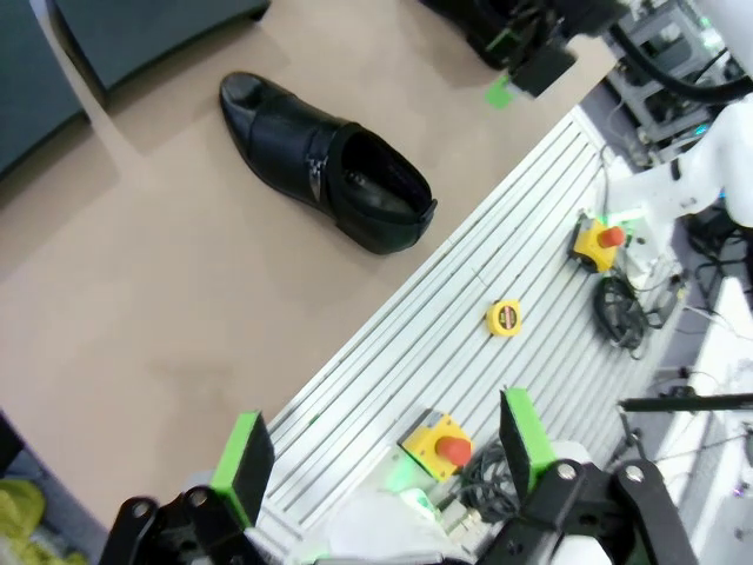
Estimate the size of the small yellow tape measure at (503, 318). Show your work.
Physical span ≈ 5.9 cm
Opposite edges: (503, 299), (503, 336)
Span in the image = 336 - 299 = 37 px
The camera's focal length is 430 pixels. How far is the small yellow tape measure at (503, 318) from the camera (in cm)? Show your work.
Depth = focal length × physical span / span in the image = 430 × 5.9 / 37 = 68.6 cm
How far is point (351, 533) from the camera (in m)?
0.498
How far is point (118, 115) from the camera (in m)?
0.384
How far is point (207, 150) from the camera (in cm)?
41.9
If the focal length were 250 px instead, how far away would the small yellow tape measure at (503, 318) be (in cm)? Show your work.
Depth = focal length × physical span / span in the image = 250 × 5.9 / 37 = 39.9 cm
